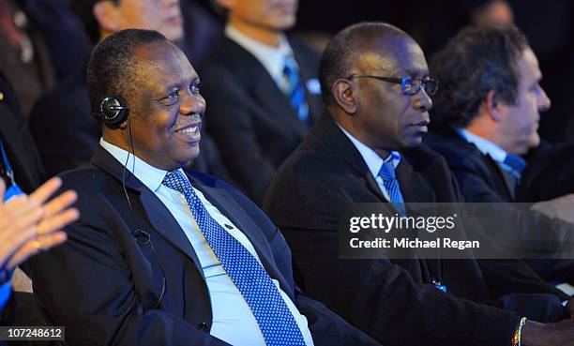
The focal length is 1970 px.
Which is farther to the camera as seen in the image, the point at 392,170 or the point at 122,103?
the point at 392,170

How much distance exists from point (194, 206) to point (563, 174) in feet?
7.75

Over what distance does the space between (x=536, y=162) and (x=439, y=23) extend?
493 centimetres

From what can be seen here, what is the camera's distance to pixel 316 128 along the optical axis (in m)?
7.11

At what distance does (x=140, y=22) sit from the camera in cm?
903

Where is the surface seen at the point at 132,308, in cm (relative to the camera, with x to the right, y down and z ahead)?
(-41, 36, 523)

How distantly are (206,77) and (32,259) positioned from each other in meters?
4.96

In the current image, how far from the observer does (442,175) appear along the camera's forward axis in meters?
7.48

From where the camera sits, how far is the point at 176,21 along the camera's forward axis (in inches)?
363

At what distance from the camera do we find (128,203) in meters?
5.62

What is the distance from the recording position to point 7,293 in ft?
18.6

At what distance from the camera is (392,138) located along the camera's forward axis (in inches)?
282

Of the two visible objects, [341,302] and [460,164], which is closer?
[341,302]

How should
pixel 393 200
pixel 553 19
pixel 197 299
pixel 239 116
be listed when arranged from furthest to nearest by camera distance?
pixel 553 19
pixel 239 116
pixel 393 200
pixel 197 299

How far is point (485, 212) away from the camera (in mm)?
7543

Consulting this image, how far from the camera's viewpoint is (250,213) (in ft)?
20.8

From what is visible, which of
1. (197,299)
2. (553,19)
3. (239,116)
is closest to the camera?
(197,299)

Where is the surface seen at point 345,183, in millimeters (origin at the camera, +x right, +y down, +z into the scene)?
(199, 35, 6699)

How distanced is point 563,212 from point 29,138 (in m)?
2.02

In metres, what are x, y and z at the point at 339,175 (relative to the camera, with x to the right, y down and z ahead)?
(0.18, 0.01, 6.72)

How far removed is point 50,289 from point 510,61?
3.70 m

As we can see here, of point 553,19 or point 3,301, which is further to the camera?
point 553,19

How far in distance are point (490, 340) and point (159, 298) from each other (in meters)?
1.33
